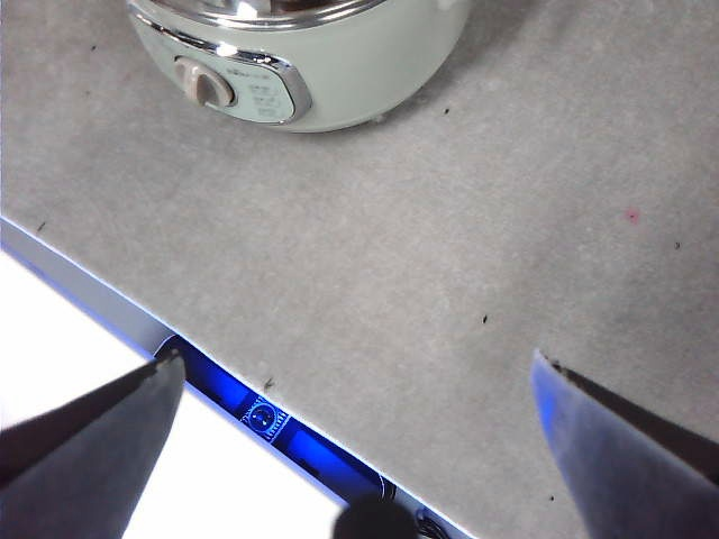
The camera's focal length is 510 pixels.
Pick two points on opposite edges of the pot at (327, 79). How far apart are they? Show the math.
Physical size ≈ 19.6 cm
Opposite edges: (157, 66), (439, 66)
Size in pixels = 439 - 157 = 282 px
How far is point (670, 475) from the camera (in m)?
0.084
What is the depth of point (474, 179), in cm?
38.8
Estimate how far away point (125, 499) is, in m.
0.100
